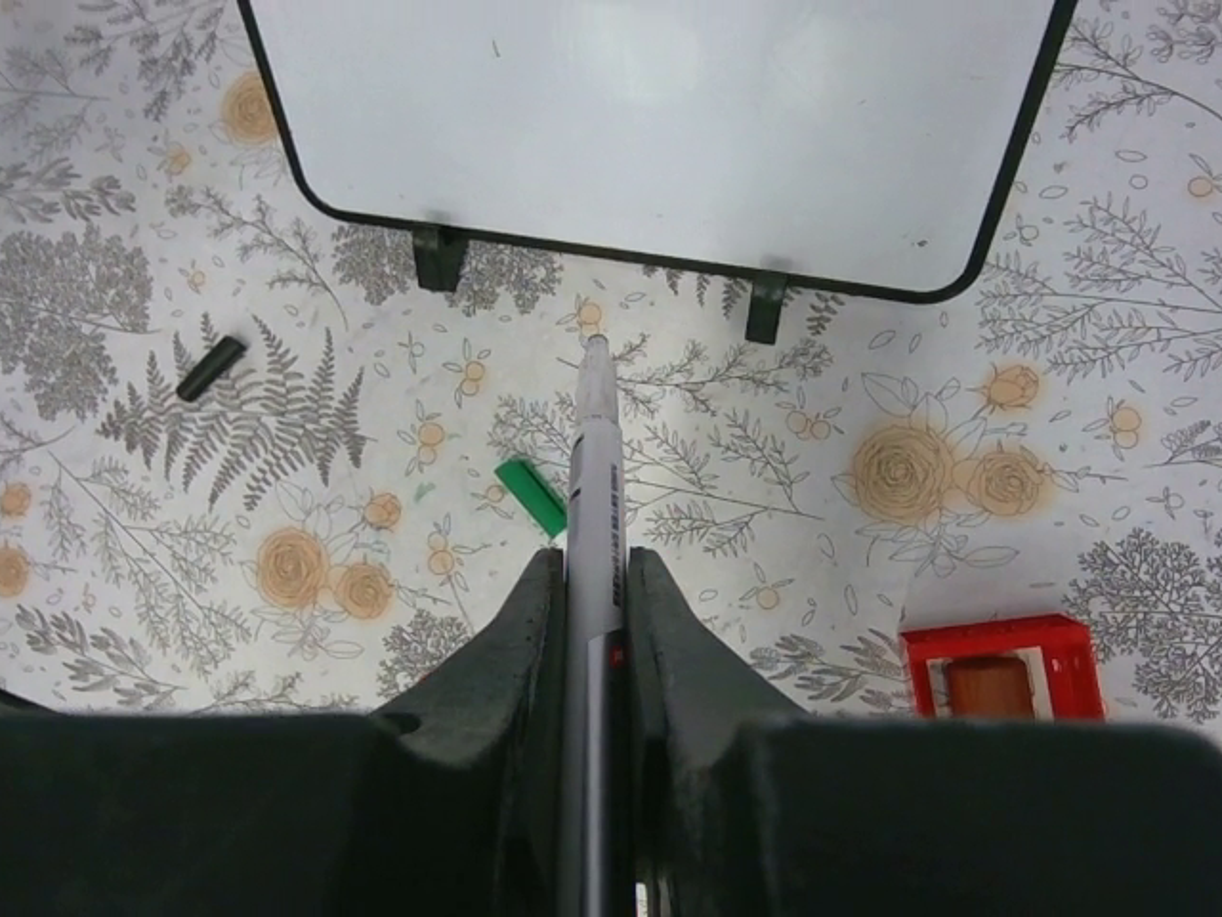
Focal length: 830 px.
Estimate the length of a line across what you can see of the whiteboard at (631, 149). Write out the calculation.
Physical size ≈ 29.7 cm
Edges: (287, 149), (1020, 149)
Size in pixels = 1020 - 287 = 733 px
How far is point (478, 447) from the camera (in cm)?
38.9
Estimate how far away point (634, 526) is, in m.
0.371
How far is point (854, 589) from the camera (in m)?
0.349
